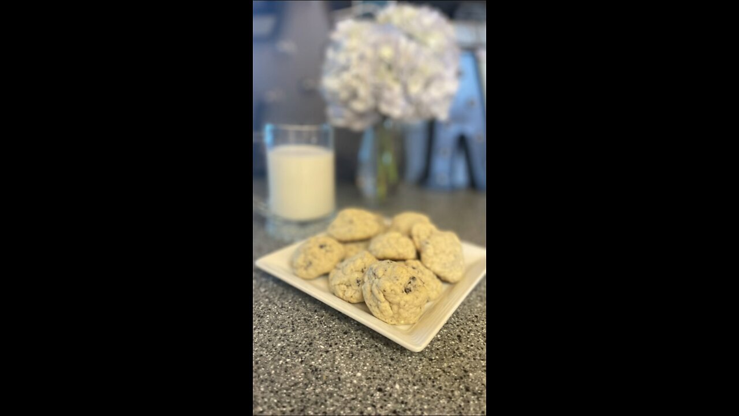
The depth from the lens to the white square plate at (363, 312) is 36.6 cm.
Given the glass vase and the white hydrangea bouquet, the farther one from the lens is the glass vase.
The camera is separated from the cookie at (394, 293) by 35.0 cm.
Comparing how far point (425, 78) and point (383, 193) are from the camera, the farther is point (383, 193).
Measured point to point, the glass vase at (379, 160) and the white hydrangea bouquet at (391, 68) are 18.3 cm apart.
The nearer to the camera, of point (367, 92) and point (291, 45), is point (367, 92).
